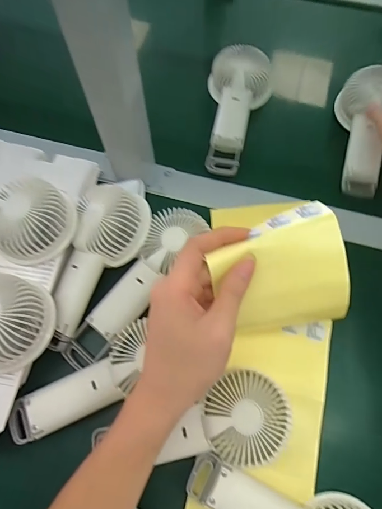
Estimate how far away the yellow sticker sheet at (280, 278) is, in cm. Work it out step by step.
Opposite edges: (210, 277), (346, 256)
Actual span ≈ 11.8 cm
Apparent span = √((346 - 210)² + (277 - 256)²) = 138 px
Focal length ≈ 350 px
Depth = focal length × actual span / apparent span = 350 × 11.8 / 138 = 29.9 cm
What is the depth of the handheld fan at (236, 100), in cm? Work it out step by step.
Opposite edges: (238, 44), (234, 176)
Actual span ≈ 17.6 cm
Apparent span = √((238 - 234)² + (176 - 44)²) = 132 px
Depth = focal length × actual span / apparent span = 350 × 17.6 / 132 = 46.7 cm
